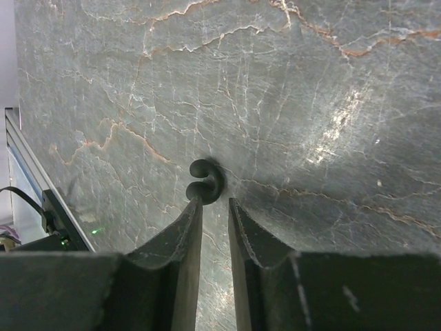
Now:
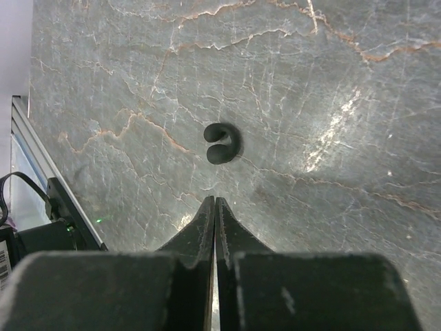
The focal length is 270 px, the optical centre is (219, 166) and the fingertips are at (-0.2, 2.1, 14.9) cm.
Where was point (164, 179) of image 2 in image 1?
[149, 191]
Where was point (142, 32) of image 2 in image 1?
[116, 37]
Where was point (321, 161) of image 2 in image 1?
[304, 170]
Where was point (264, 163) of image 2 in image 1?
[245, 173]
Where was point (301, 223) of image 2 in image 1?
[287, 237]
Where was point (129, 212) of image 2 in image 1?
[119, 225]
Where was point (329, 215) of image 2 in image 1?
[316, 230]
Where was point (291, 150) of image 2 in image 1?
[272, 159]
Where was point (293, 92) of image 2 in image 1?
[270, 95]
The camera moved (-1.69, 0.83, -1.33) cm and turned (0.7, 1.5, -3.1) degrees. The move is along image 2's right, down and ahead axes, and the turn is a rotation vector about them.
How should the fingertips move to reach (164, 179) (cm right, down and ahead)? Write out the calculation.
Same point in image 1: (149, 191)
Lens distortion: small
Corrected for the turn = (149, 191) rotated by (-0.7, -1.5, 3.1) degrees = (140, 190)
Disparity in x = 140 - 164 = -24 px
Pixels from centre = 140 - 219 = -79 px
Depth = (focal length × move right - pixels from centre × move ahead) / disparity = (270 × (-1.69) - (-79) × (-1.33)) / (-24) = (-456.3 - 105.07) / (-24) = -561.37 / (-24) = 23.4 cm
Right of the camera = (x - centre x) × depth / focal length = (164 - 219) × 23.4 / 270 = -4.8 cm
Down from the camera = (y - centre y) × depth / focal length = (179 - 166) × 23.4 / 270 = 1.1 cm
Offset = (right, down, depth) - fingertips = (-4.8, 1.1, 23.4) - (-0.2, 2.1, 14.9) = (-4.6, -1.0, 8.5) cm
Would the fingertips close on that exact spot? no
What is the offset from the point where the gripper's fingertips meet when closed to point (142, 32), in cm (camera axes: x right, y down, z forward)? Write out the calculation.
Same point in image 1: (116, 37)
Lens distortion: small
Corrected for the turn = (116, 37) rotated by (-0.7, -1.5, 3.1) degrees = (116, 34)
Disparity in x = 116 - 142 = -26 px
Pixels from centre = 116 - 219 = -103 px
Depth = (focal length × move right - pixels from centre × move ahead) / disparity = (270 × (-1.69) - (-103) × (-1.33)) / (-26) = (-456.3 - 136.99) / (-26) = -593.29 / (-26) = 22.8 cm
Right of the camera = (x - centre x) × depth / focal length = (142 - 219) × 22.8 / 270 = -6.5 cm
Down from the camera = (y - centre y) × depth / focal length = (32 - 166) × 22.8 / 270 = -11.3 cm
Offset = (right, down, depth) - fingertips = (-6.5, -11.3, 22.8) - (-0.2, 2.1, 14.9) = (-6.3, -13.4, 7.9) cm
Would the fingertips close on that exact spot? no
